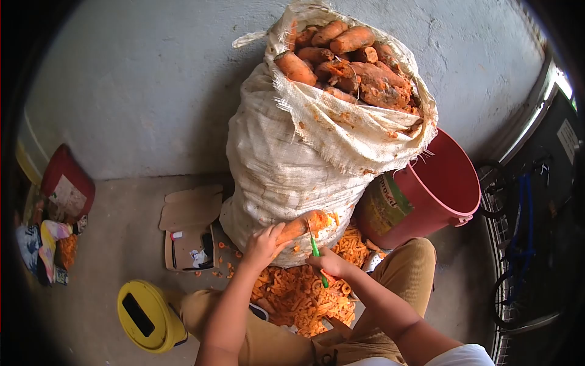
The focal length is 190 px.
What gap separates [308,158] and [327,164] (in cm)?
4.4

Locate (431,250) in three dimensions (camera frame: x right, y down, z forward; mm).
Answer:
(352, 168, 395)

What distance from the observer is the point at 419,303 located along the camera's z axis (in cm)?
33.0

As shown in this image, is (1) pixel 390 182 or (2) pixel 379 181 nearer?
(1) pixel 390 182

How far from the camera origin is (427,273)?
365mm

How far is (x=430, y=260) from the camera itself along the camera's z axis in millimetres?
380

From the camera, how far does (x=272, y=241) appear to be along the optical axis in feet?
1.223

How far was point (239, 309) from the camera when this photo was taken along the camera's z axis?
30.0 cm

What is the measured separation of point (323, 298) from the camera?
0.684 metres

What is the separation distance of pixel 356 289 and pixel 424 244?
23.5 centimetres

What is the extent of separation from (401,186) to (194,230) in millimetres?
889

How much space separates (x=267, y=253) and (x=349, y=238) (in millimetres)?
615

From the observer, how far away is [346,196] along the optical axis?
533 mm

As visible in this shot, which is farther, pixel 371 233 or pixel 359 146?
pixel 371 233

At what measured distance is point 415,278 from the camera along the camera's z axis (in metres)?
0.368

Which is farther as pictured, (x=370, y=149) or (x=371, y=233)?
(x=371, y=233)

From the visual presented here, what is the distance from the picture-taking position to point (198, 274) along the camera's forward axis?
27.33 inches

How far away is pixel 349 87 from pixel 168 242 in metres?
0.905

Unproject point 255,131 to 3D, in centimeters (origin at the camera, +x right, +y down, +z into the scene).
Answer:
(-8.7, -11.1, 35.0)

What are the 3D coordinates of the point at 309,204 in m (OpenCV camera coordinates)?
(0.024, 0.040, 0.459)

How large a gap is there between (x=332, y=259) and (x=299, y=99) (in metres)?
0.321

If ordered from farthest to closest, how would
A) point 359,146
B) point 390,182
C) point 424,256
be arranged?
1. point 390,182
2. point 424,256
3. point 359,146

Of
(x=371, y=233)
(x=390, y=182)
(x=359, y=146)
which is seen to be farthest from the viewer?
(x=371, y=233)
